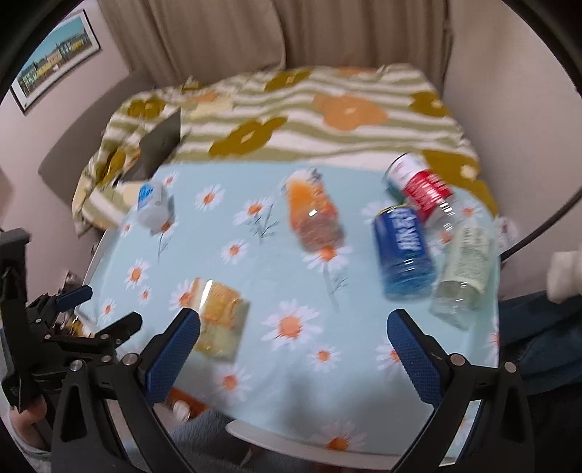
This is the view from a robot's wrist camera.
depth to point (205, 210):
361 mm.
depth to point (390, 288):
231 mm.
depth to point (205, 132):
846 mm.
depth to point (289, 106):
745 mm.
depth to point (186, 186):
402 mm.
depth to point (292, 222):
269 mm.
